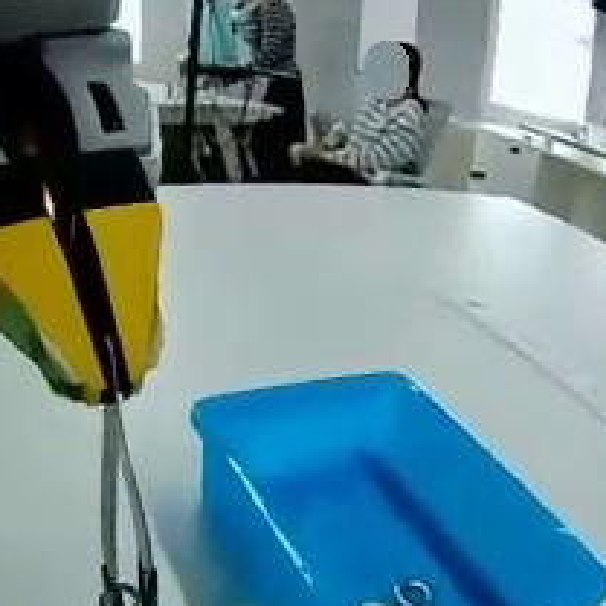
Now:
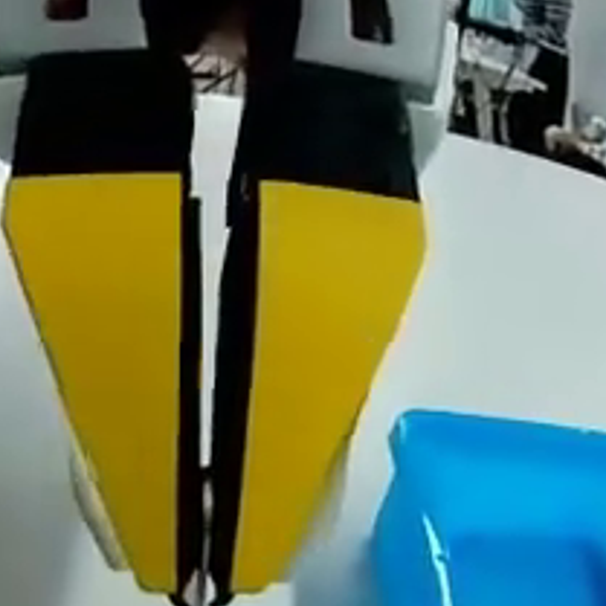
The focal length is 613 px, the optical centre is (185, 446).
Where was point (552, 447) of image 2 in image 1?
[307, 393]
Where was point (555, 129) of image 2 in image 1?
[298, 145]
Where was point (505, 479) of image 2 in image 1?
[281, 425]
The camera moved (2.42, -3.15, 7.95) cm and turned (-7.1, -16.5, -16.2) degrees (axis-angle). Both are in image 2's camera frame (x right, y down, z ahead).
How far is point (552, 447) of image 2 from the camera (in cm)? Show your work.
Match in image 1: (307, 393)
Lens distortion: too large to triangulate
Estimated depth ≈ 18.3 cm
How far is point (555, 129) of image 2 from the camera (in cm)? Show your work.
Match in image 1: (298, 145)
Lens distortion: too large to triangulate
Estimated depth ≈ 177.9 cm
